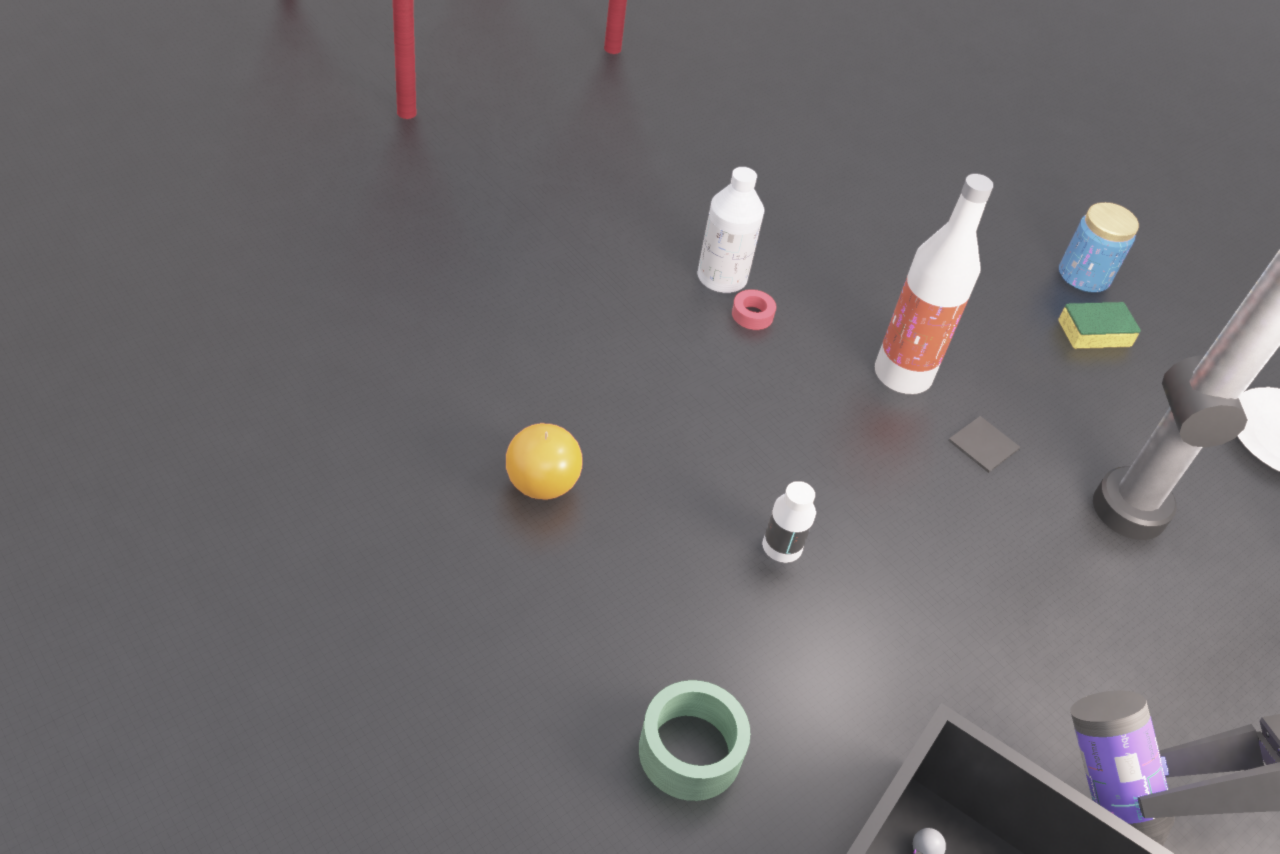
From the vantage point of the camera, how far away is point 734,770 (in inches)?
44.39

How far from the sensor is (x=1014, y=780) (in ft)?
3.566

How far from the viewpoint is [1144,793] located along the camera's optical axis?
1.079 metres

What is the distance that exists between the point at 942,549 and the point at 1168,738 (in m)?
0.298

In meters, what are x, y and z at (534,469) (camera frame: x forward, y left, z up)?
(1.302, 0.113, -0.045)

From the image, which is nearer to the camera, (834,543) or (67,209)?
(834,543)

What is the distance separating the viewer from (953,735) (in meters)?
1.102

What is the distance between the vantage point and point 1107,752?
1080 mm

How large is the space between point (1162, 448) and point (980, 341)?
33.3 centimetres

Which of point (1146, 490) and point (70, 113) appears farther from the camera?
point (70, 113)

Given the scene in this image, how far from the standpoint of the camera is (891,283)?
1.670 meters

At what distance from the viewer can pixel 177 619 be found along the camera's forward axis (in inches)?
47.50

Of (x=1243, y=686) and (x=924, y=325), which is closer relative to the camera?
(x=1243, y=686)

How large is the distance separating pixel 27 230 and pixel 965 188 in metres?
1.154

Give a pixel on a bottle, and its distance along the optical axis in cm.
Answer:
(790,523), 128.8 cm

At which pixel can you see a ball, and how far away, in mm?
[929, 841], 1110 mm

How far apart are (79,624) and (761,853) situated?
693mm

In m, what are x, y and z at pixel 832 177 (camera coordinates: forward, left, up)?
(1.815, -0.287, 0.372)

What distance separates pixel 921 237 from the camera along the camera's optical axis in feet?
5.724
